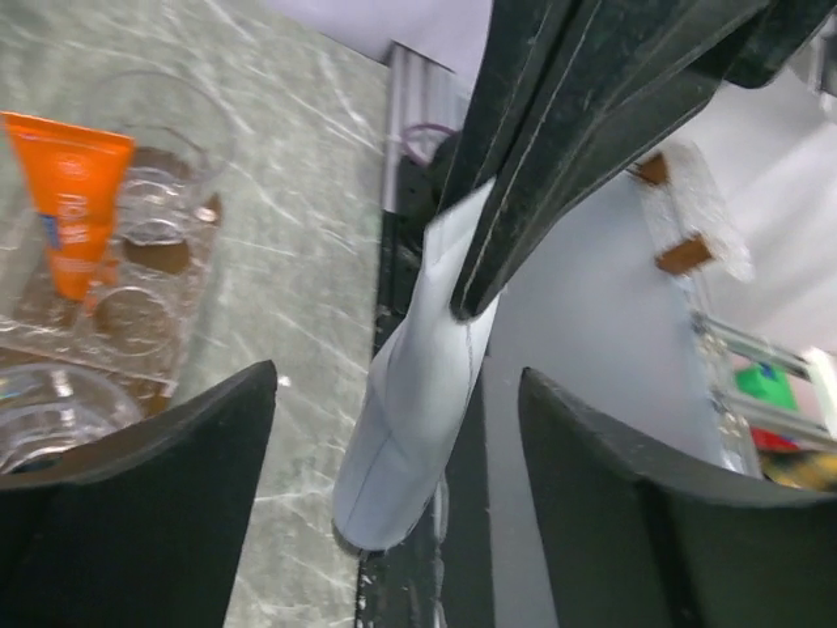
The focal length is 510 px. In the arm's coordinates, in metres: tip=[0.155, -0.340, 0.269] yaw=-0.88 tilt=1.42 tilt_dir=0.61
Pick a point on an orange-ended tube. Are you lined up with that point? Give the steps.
Orange-ended tube: pixel (73, 166)
Spot straight below the gripper: (227, 506)
Offset right in the image ≈ -0.119 m
Offset up in the image ≈ 0.109 m
Image right, in the arm's axes = (cos(yaw), sin(yaw)) = (cos(-0.88), sin(-0.88)) = (0.637, -0.771)
Image up, in the arm's axes = (-sin(yaw), cos(yaw)) = (0.771, 0.637)
Move = offset right * image right + offset up * image up = -0.119 * (0.637, -0.771) + 0.109 * (0.771, 0.637) = (0.008, 0.161) m
Goal = tip + move = (0.155, -0.340) + (0.008, 0.161) = (0.163, -0.179) m
Length of the move = sqrt(0.008^2 + 0.161^2) = 0.161 m
Lined up (within 0.02 m)? 0.161 >= 0.02, so no
